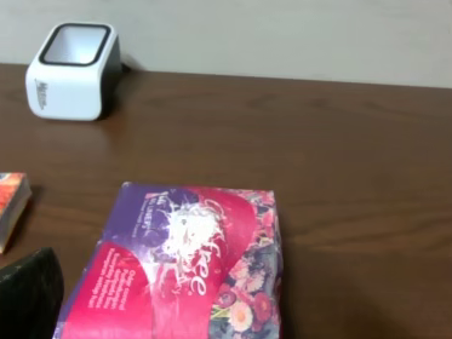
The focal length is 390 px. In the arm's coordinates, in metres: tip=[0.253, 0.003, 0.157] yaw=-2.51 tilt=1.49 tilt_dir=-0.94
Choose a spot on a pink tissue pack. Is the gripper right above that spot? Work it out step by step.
Pink tissue pack: at (175, 293)
Spot straight below the gripper: below the picture
Error right in the picture: about -0.038 m
Error up in the picture: about 0.077 m
Picture right, in the arm's axes = (cos(yaw), sin(yaw)) = (cos(-2.51), sin(-2.51)) = (-0.807, -0.590)
Picture up, in the arm's axes = (-sin(yaw), cos(yaw)) = (0.590, -0.807)
Move = error right * picture right + error up * picture up = -0.038 * (-0.807, -0.590) + 0.077 * (0.590, -0.807) = (0.076, -0.040) m
Goal = tip + move = (0.253, 0.003) + (0.076, -0.040) = (0.329, -0.037) m
Length of the move = sqrt(0.076^2 + (-0.040)^2) = 0.086 m
Lined up (within 0.02 m)? 0.086 >= 0.02, so no
